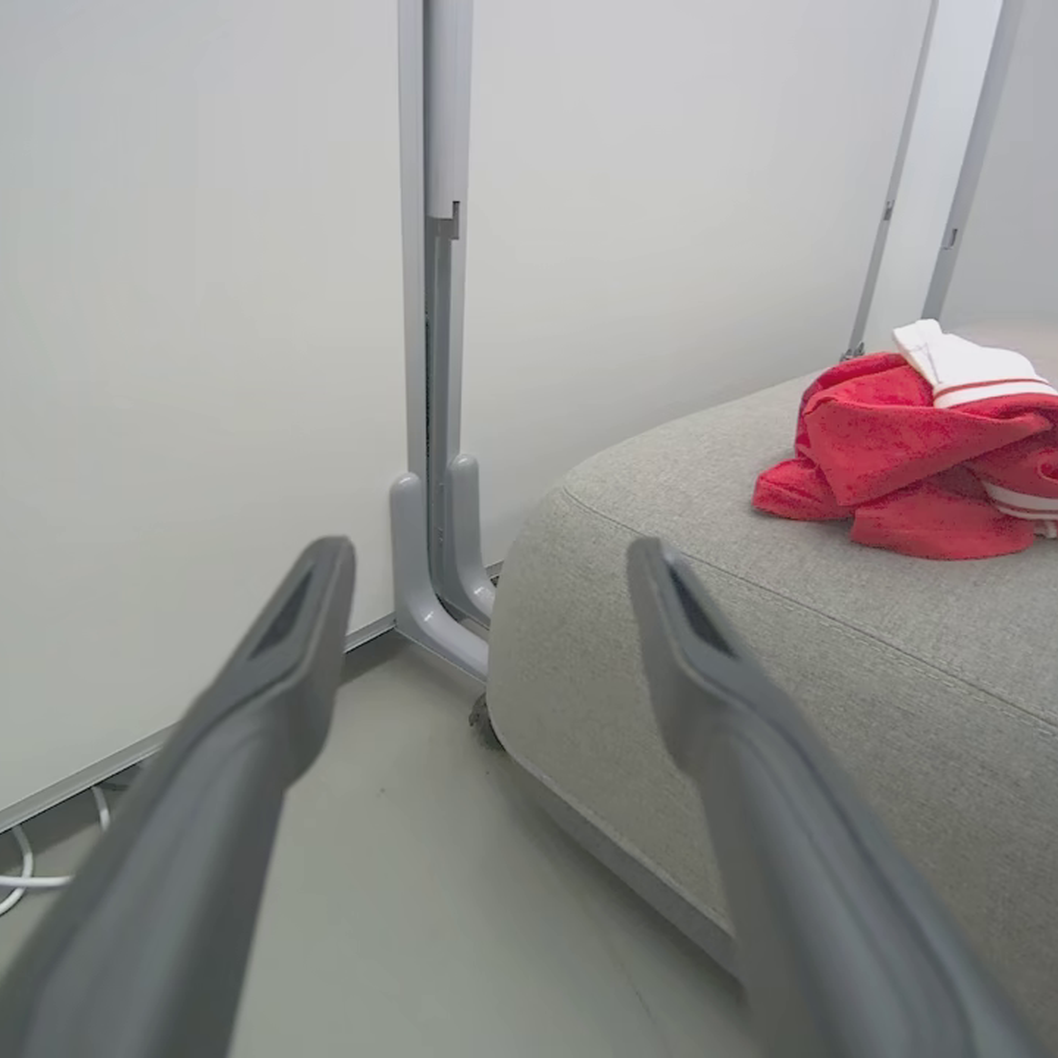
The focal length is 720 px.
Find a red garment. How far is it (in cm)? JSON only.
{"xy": [963, 479], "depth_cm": 38.2}
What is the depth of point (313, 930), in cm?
56.2
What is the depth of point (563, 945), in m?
0.556
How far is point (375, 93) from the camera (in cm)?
58.0
